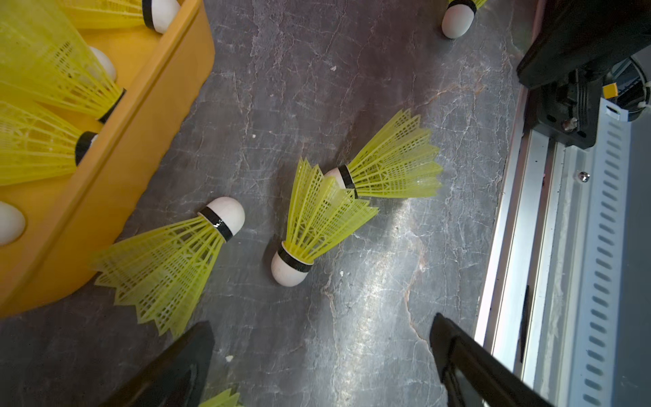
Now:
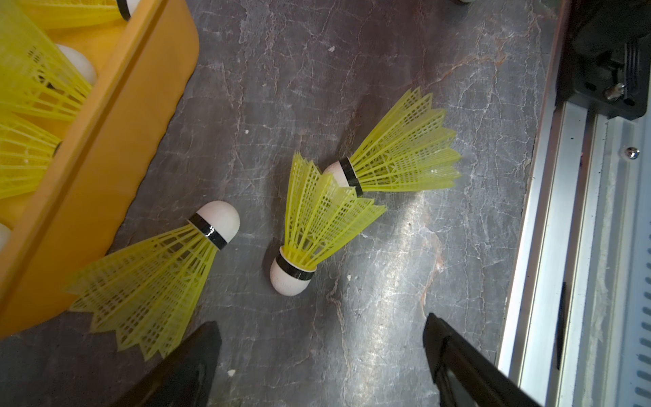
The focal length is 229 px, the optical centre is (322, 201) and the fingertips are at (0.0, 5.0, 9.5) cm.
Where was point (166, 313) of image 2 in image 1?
[179, 294]
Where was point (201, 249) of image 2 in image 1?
[210, 239]
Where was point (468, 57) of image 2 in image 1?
[451, 85]
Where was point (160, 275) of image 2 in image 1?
[175, 259]
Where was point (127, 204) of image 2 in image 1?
[138, 196]
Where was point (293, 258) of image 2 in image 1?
[294, 252]
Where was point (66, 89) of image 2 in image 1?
[95, 85]
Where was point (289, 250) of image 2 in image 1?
[291, 244]
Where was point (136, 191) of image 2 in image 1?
[147, 184]
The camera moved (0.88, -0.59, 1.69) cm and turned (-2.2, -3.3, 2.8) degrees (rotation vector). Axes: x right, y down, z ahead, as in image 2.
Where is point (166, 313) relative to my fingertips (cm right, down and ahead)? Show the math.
In image 1: (179, 294)
Lens distortion: small
Without the rotation = (179, 294) rotated by (2.2, 3.3, -2.8) degrees = (203, 287)
Shift in x = 203 − 166 = 37 px
Pixels from centre = 203 − 322 = -119 px
Depth = (focal length × move right − pixels from centre × move ahead) ÷ shift = (229 × 0.88 − (-119) × 1.69) ÷ 37 = (201.52 − (-201.11)) ÷ 37 = 402.63 ÷ 37 = 10.9 cm
Right of the camera ≈ -7.4 cm
Down from the camera ≈ 5.0 cm
From the fingertips = (right, down, depth) − fingertips = (-7.4, 5.0, 10.9) − (0.0, 5.0, 9.5) = (-7.4, 0.0, 1.4) cm
Between the fingers? no
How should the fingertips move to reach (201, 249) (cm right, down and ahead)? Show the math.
In image 1: (210, 239)
Lens distortion: small
Without the rotation = (210, 239) rotated by (2.2, 3.3, -2.8) degrees = (228, 234)
Shift in x = 228 − 201 = 27 px
Pixels from centre = 228 − 322 = -94 px
Depth = (focal length × move right − pixels from centre × move ahead) ÷ shift = (229 × 0.88 − (-94) × 1.69) ÷ 27 = (201.52 − (-158.86)) ÷ 27 = 360.38 ÷ 27 = 13.3 cm
Right of the camera ≈ -7.0 cm
Down from the camera ≈ 2.6 cm
From the fingertips = (right, down, depth) − fingertips = (-7.0, 2.6, 13.3) − (0.0, 5.0, 9.5) = (-7.0, -2.4, 3.8) cm
Between the fingers? no
